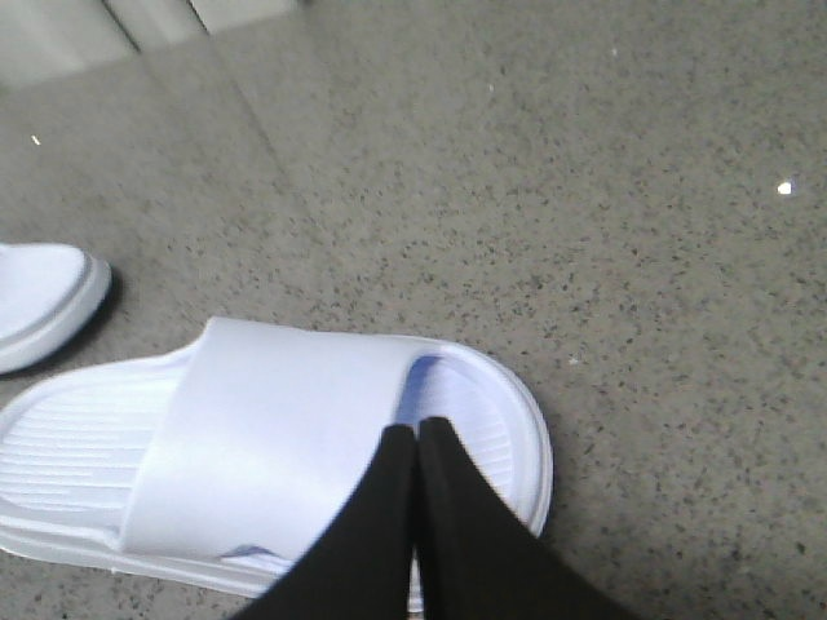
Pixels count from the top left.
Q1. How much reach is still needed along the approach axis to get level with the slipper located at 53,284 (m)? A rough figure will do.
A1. approximately 0.21 metres

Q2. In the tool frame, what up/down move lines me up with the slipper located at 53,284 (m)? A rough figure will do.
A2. down 0.04 metres

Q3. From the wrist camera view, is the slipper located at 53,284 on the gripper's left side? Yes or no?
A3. yes

